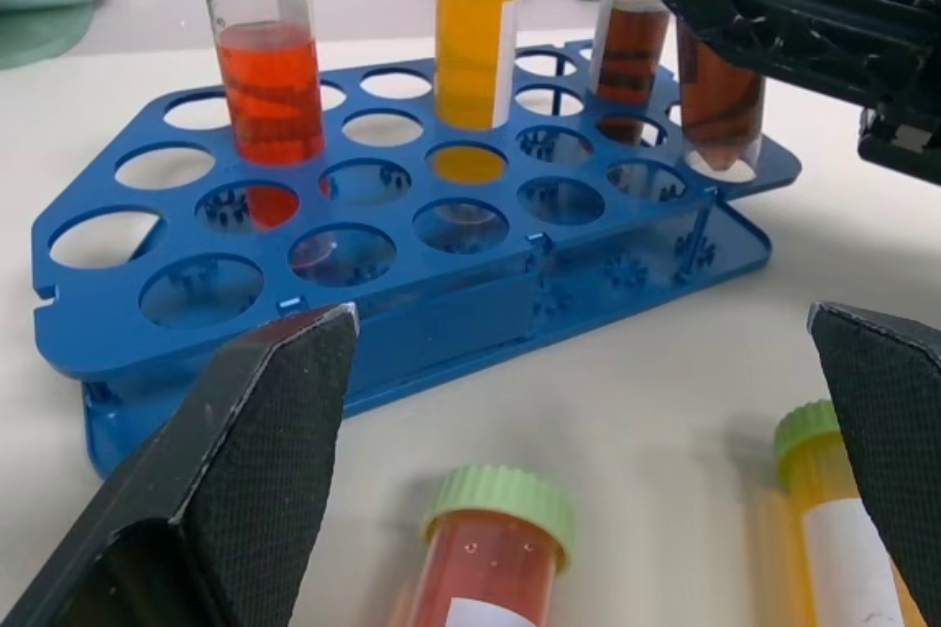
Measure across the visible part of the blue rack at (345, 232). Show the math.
True size ≈ 19.9 cm
Edge pixels: (40, 307), (681, 151)
Size in the image = √((681 − 40)² + (307 − 151)²) = 660 px
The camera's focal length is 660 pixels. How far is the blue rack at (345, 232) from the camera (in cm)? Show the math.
Depth = focal length × true size / size in the image = 660 × 19.9 / 660 = 19.9 cm
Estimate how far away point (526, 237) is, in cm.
19.0
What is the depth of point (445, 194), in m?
0.204
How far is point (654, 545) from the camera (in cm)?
16.5
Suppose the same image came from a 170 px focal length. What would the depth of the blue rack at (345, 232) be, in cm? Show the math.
Depth = focal length × true size / size in the image = 170 × 19.9 / 660 = 5.1 cm
